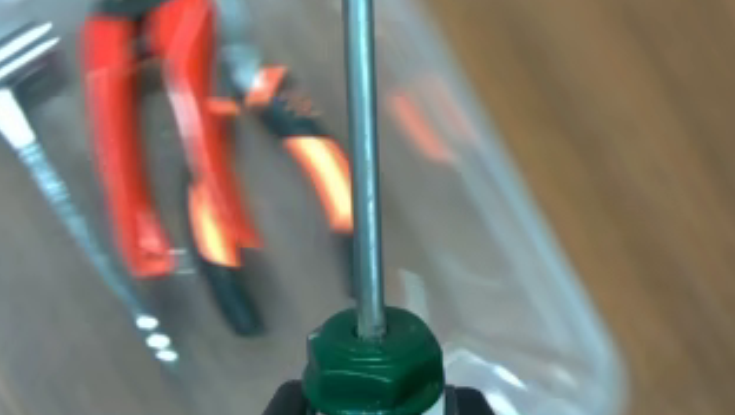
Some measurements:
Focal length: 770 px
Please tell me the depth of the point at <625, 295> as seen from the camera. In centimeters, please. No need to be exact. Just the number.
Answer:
32
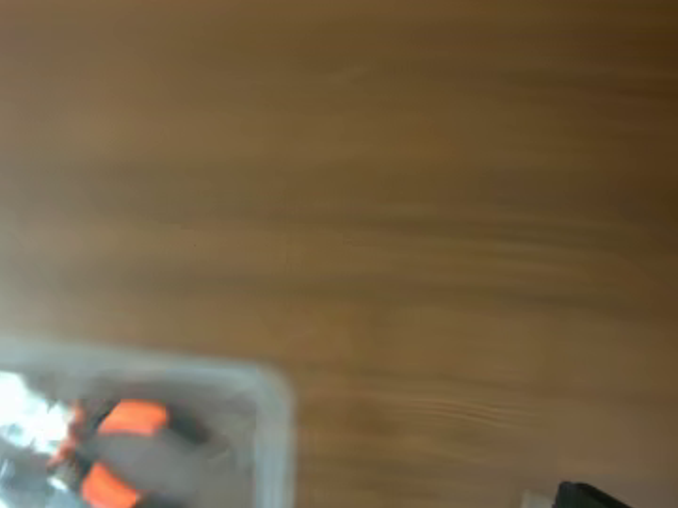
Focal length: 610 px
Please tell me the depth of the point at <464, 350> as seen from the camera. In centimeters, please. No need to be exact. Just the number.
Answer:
41
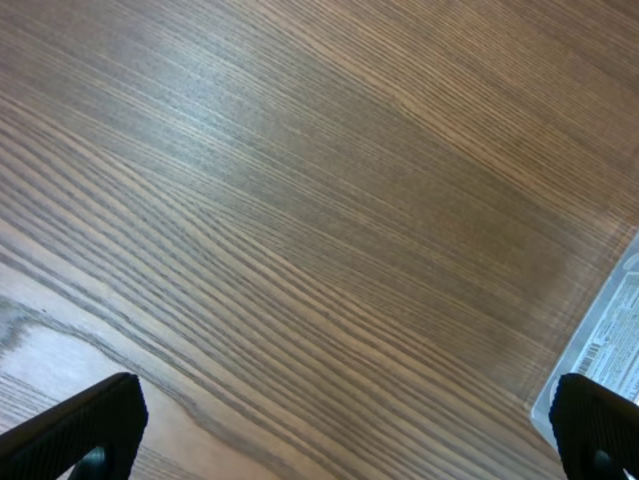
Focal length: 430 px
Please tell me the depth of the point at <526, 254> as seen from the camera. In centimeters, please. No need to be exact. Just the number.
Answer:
28
